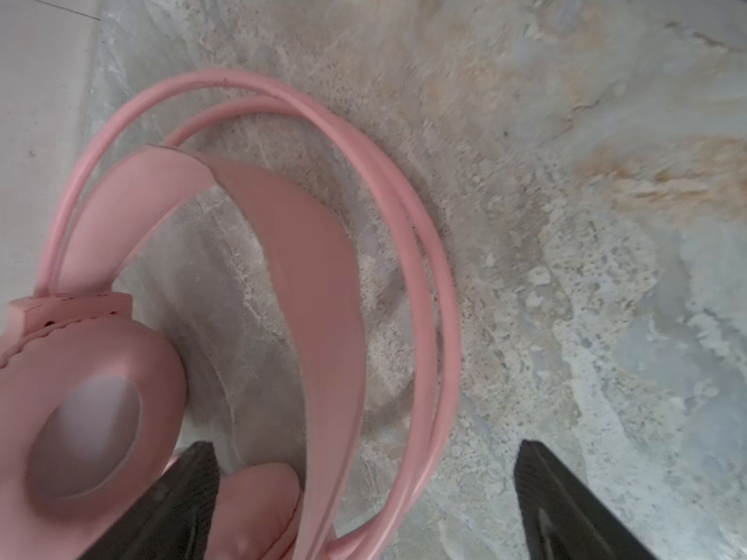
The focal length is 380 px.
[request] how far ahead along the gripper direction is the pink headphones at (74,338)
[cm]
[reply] Approximately 7.2 cm
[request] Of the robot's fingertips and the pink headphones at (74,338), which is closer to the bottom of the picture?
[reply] The robot's fingertips
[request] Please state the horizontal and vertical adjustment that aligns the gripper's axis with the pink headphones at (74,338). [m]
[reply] Left by 0.124 m; down by 0.022 m
